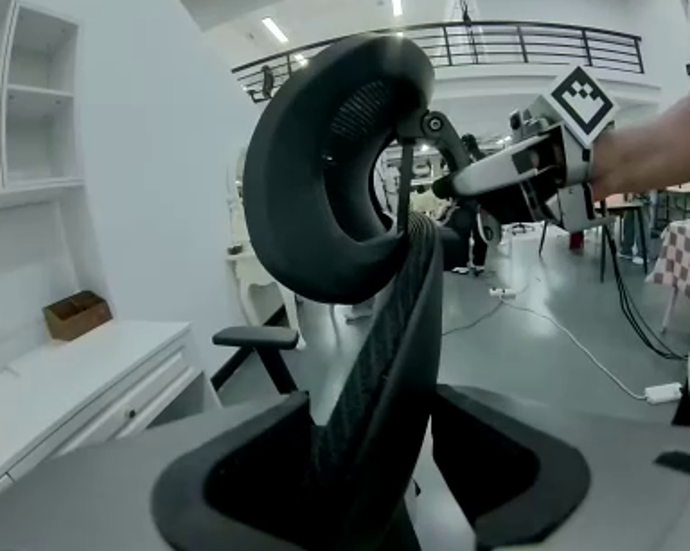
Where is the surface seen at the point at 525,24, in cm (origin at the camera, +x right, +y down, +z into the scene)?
(295.5, -412.9, 279.7)

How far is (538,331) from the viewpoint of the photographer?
1.65 metres

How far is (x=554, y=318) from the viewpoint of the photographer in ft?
5.66

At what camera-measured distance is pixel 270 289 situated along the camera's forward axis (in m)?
2.46

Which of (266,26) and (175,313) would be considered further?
(266,26)

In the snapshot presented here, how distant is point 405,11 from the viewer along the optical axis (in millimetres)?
4701

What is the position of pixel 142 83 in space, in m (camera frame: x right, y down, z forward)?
(-1.072, -0.958, 1.027)

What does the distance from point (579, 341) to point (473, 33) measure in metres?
4.93

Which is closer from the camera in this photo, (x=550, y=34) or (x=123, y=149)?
(x=123, y=149)

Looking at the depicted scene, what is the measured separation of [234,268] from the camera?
198.2 centimetres

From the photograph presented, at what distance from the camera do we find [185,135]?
1440 mm

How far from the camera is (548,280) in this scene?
233.6 cm

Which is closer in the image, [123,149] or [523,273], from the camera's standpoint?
[123,149]

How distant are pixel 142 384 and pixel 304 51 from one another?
5567mm

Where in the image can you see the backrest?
(371, 383)

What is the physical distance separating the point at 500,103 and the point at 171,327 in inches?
210.22

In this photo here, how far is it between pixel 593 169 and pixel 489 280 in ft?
9.09

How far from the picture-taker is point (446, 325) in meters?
1.99
